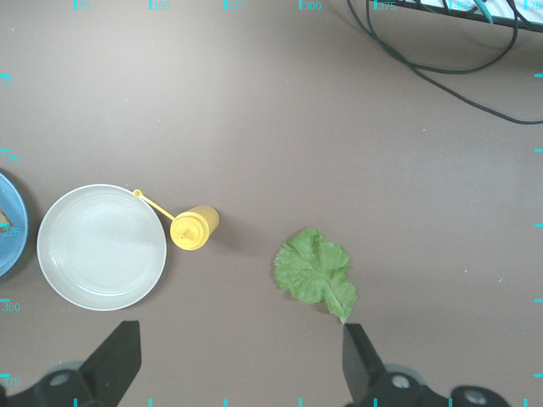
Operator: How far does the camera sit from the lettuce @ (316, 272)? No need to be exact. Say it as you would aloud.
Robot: five hundred sixty-five millimetres
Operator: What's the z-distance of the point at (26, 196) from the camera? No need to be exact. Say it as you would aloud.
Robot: five hundred forty-six millimetres
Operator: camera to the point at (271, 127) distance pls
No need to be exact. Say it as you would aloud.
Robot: five hundred sixty-one millimetres
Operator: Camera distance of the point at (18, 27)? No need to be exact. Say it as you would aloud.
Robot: five hundred thirty-two millimetres
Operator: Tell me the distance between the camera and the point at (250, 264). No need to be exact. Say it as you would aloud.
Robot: five hundred seventy-two millimetres
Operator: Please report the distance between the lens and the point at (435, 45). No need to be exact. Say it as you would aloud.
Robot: five hundred sixty-seven millimetres
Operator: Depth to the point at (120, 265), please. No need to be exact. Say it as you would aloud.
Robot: five hundred fifty-five millimetres
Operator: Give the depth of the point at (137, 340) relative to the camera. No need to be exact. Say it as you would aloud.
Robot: one hundred forty-six millimetres
